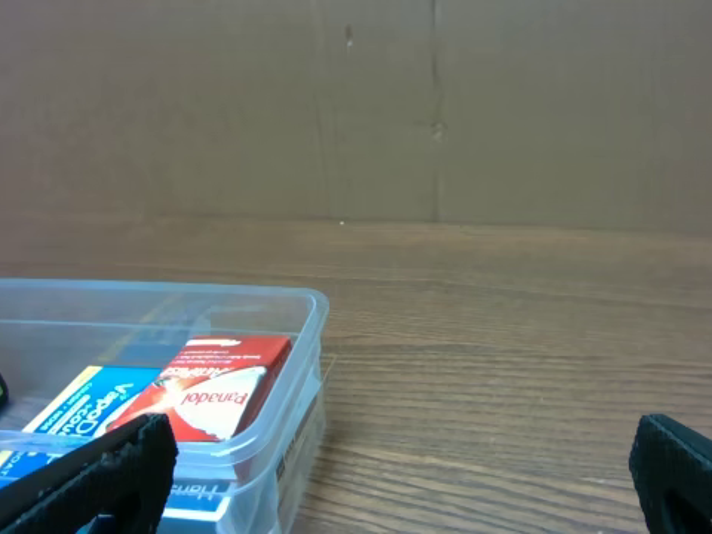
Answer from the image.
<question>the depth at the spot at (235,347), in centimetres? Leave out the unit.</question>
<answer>30.4</answer>
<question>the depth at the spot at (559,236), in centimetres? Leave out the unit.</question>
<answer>56.6</answer>
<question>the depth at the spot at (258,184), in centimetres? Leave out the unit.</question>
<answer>68.9</answer>
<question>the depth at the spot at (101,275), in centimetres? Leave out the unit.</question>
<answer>58.7</answer>
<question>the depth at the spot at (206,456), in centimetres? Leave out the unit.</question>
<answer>20.3</answer>
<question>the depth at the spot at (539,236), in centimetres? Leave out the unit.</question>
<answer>57.2</answer>
